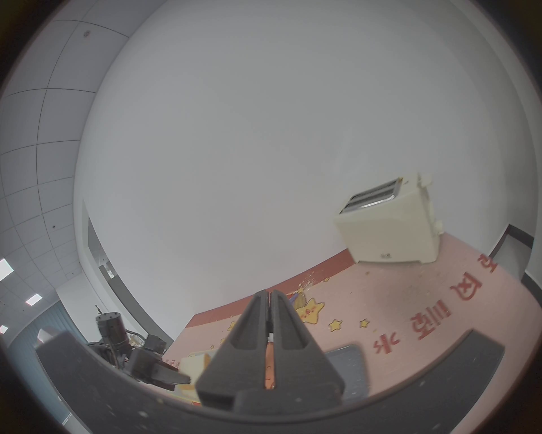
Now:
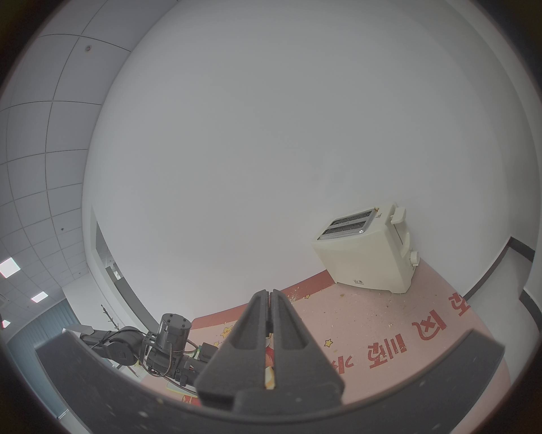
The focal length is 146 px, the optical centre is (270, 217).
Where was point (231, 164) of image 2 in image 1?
[240, 139]
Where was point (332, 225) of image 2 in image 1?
[353, 199]
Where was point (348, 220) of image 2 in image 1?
[370, 193]
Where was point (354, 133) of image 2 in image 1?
[369, 111]
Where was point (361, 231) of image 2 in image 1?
[392, 197]
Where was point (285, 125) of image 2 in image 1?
[300, 100]
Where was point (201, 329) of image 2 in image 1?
[202, 326]
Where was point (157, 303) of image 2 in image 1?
[154, 301]
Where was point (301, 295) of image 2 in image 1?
[319, 279]
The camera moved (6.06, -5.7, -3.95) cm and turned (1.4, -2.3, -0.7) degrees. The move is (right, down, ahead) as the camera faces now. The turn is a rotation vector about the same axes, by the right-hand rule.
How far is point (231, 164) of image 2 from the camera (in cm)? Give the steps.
Same point in image 1: (240, 139)
Lens distortion: too large to triangulate
Depth: about 47.9 cm
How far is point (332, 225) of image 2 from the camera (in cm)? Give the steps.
Same point in image 1: (353, 199)
Lens distortion: too large to triangulate
Depth: about 38.8 cm
